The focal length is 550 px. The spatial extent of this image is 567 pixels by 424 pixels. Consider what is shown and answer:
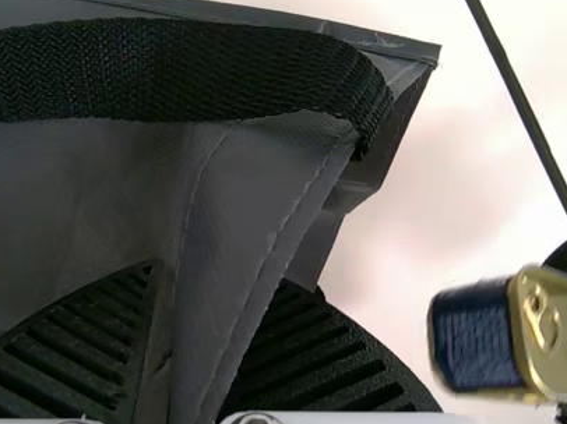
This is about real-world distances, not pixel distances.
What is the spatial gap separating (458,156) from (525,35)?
0.172 m

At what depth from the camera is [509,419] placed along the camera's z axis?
1.420ft

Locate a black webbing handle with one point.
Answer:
(77, 70)

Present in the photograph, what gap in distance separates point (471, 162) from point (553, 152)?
0.331ft

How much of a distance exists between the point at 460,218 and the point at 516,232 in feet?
0.193

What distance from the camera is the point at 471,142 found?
494 mm

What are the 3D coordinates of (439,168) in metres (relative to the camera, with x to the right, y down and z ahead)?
(0.129, -0.037, 0.471)

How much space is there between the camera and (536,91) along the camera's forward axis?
21.47 inches

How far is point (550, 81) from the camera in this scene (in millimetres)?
558

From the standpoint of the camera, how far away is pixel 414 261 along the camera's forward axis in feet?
1.433

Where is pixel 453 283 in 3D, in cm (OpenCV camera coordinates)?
(13.4, 5.8, 44.6)

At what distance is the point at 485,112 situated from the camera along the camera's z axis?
511 millimetres

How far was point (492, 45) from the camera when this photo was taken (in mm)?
539

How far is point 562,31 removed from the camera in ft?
1.922

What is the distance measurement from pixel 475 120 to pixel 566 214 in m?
0.121
